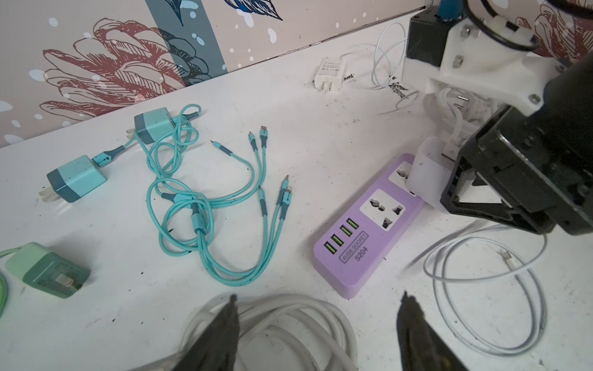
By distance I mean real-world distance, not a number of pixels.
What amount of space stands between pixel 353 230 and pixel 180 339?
174 mm

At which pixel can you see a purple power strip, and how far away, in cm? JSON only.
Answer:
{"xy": [361, 234], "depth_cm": 22.8}

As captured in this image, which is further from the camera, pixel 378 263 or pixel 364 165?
pixel 364 165

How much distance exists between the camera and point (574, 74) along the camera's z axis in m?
0.112

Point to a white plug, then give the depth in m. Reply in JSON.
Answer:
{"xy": [428, 175], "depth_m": 0.218}

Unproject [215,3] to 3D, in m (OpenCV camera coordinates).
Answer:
(-0.145, -0.310, 0.444)

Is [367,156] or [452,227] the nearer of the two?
[452,227]

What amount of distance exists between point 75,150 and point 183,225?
9.47 inches

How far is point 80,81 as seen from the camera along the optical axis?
437mm

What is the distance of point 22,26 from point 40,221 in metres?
0.270

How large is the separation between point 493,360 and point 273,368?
0.172m

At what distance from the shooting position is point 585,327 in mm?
190

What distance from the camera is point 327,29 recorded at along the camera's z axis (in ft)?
1.823

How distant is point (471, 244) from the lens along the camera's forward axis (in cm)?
23.9

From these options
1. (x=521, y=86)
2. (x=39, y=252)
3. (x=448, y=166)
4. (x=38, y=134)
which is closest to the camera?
(x=521, y=86)

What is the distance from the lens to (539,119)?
12.7 cm

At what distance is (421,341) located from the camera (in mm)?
73

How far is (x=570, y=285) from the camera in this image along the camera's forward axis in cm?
20.8

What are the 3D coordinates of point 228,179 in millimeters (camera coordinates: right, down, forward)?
(-86, -8, 325)
